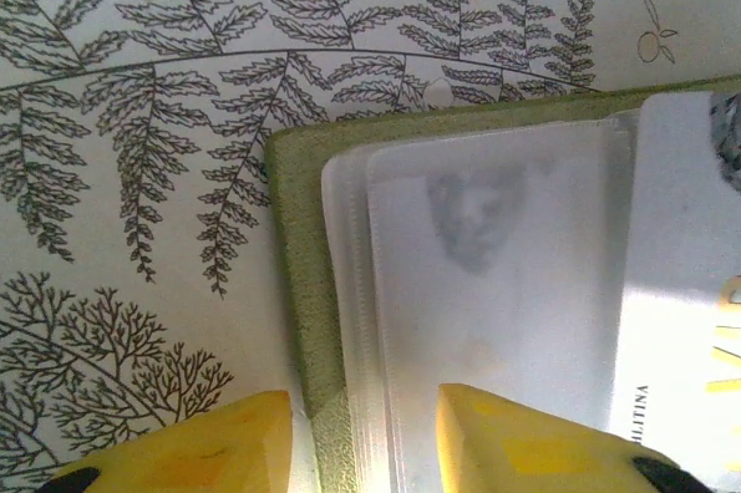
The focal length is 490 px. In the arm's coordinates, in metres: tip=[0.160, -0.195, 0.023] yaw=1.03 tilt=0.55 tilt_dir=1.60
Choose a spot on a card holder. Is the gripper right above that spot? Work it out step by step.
Card holder: at (295, 258)
Spot straight below the gripper: (349, 395)
Gap right in the image ≈ -0.010 m
Gap up in the image ≈ 0.030 m
Image right, in the arm's axes = (cos(yaw), sin(yaw)) = (cos(1.03), sin(1.03)) = (0.515, 0.857)
Image up, in the arm's axes = (-sin(yaw), cos(yaw)) = (-0.857, 0.515)
Move = gap right × image right + gap up × image up = -0.010 × (0.515, 0.857) + 0.030 × (-0.857, 0.515) = (-0.031, 0.007) m
New position = tip + move = (0.160, -0.195) + (-0.031, 0.007) = (0.129, -0.188) m
Length of the move = √((-0.031)² + 0.007²) = 0.032 m
Lined up (within 0.02 m)? 0.032 ≥ 0.02, so no
